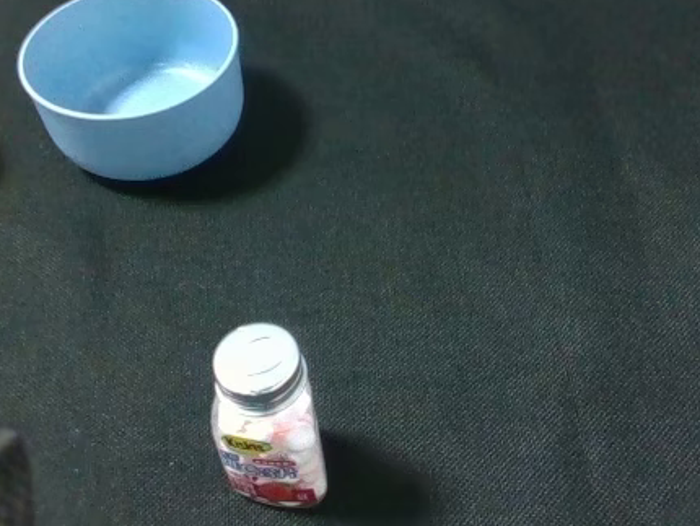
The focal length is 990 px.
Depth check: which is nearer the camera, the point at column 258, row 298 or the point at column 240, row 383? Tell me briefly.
The nearer one is the point at column 240, row 383.
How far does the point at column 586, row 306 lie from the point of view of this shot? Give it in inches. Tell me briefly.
Roughly 18.1 inches.
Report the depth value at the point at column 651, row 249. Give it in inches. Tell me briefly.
Around 18.8 inches.
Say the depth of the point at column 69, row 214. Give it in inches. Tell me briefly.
About 20.3 inches from the camera.
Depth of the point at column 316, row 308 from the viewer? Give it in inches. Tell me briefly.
Roughly 18.4 inches from the viewpoint.
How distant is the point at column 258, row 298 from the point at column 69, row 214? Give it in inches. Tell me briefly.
4.6 inches or so.
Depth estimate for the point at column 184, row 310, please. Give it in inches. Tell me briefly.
Roughly 18.6 inches from the viewpoint.
